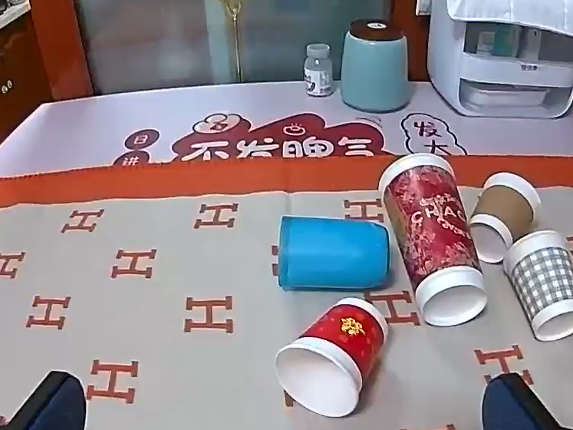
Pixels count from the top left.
The brown cup @ (505, 213): which way does the blue cup @ (334, 254) have to move to get there, right or left?
[A] left
[B] right
B
what's the camera-frame offset from the teal canister @ (373, 65) to the brown cup @ (505, 213) (left/right, up/down, forward/back)?
[A] right 88 millimeters, up 250 millimeters, back 242 millimeters
[B] right 88 millimeters, down 250 millimeters, back 242 millimeters
[C] left 88 millimeters, down 250 millimeters, back 242 millimeters
[D] left 88 millimeters, up 250 millimeters, back 242 millimeters
B
Horizontal direction for moving the checked cup @ (543, 285) to the small red cup @ (334, 358)? (left/right)
[A] right
[B] left
B
Which direction, right or left, gets the white appliance @ (506, 67) over to the small red cup @ (334, 358)?
[A] left
[B] right
A
